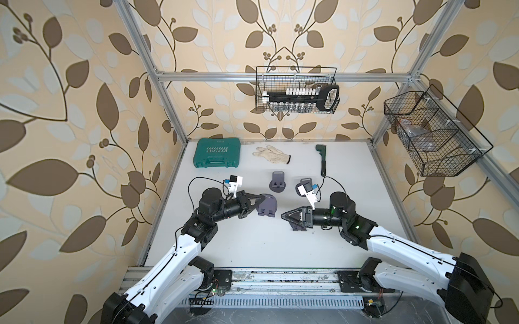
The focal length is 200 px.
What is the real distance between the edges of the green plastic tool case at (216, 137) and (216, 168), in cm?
18.9
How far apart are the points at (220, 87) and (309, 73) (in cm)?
44.0
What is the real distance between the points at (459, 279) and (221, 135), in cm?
114.4
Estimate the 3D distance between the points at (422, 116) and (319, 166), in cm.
50.4
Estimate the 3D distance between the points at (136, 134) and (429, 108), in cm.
120.5
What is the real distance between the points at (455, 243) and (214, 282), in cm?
90.9
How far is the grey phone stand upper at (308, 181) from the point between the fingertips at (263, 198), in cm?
31.8
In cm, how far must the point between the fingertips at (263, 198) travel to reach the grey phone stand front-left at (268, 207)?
3.8
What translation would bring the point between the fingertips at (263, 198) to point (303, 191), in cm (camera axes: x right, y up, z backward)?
13.6, 3.3, 4.3
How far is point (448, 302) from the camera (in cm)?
43.7
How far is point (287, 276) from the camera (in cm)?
77.0
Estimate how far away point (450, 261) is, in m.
0.44
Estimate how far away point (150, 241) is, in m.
0.91
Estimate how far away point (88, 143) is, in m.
0.61
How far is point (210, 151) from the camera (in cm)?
111.0
